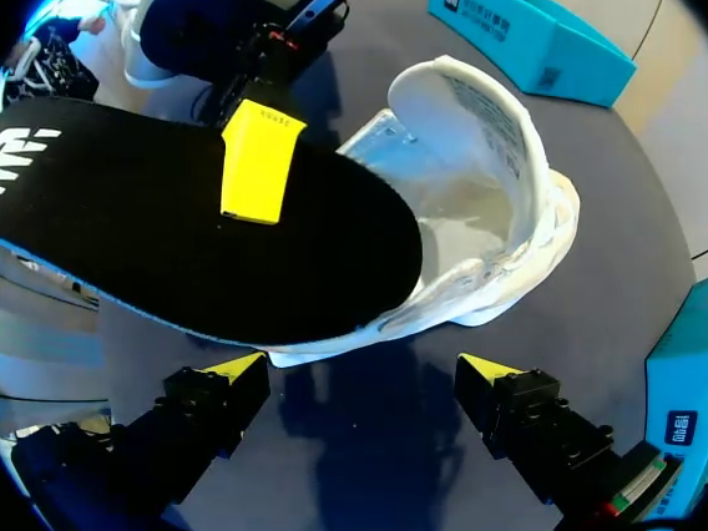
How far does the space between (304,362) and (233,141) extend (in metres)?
0.159

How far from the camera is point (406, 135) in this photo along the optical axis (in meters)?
0.108

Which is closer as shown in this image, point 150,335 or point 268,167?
point 268,167

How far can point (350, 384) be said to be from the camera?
182 mm

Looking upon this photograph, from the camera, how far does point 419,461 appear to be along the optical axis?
6.27 inches

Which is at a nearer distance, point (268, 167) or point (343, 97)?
point (268, 167)

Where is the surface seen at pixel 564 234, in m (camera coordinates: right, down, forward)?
(0.147, -0.021, 0.140)

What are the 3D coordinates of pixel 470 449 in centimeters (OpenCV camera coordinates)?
(9.2, 14.9, 15.8)

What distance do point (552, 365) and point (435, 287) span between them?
183 millimetres

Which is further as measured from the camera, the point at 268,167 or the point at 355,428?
the point at 355,428

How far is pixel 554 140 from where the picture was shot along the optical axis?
0.239m

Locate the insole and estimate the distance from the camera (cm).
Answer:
(170, 236), 6.2 cm

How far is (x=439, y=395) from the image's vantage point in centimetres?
17.4

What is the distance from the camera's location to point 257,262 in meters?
0.080

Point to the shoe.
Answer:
[494, 181]

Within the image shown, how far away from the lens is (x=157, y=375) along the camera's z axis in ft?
0.624

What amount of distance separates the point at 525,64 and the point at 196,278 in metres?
0.446

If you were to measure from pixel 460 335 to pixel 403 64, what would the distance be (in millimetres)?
357

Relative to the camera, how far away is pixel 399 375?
18.2 cm
